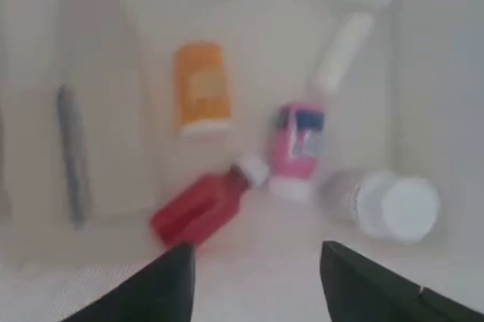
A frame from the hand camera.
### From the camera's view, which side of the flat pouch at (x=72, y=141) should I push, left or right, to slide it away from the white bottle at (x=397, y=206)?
right

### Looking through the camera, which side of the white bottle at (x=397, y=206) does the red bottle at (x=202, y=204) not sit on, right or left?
right

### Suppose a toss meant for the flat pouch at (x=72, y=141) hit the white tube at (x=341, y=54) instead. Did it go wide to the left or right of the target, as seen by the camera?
right

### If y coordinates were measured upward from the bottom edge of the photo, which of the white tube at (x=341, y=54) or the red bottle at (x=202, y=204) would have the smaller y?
the red bottle

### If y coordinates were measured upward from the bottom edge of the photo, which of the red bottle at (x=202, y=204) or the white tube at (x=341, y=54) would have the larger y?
the white tube

